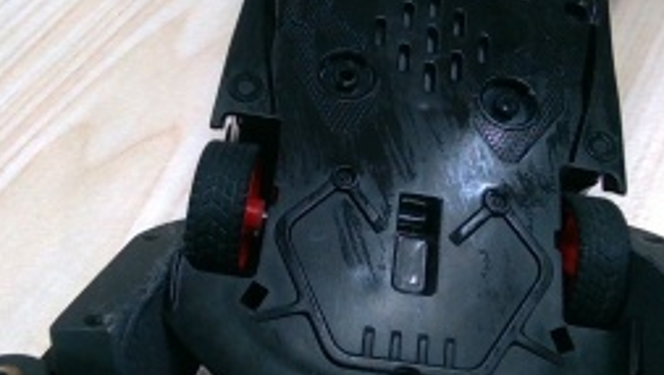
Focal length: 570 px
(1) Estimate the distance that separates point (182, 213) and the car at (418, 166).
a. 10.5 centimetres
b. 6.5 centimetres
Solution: b.
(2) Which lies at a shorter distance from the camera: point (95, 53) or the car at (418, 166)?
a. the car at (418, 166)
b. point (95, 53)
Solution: a.
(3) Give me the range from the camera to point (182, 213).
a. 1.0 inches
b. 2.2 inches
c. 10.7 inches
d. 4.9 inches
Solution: d.
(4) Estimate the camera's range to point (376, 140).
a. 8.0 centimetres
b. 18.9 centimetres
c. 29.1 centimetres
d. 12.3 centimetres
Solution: a.
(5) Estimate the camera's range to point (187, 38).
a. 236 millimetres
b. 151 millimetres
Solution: b.
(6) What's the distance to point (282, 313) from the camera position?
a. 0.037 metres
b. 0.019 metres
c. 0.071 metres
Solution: c.
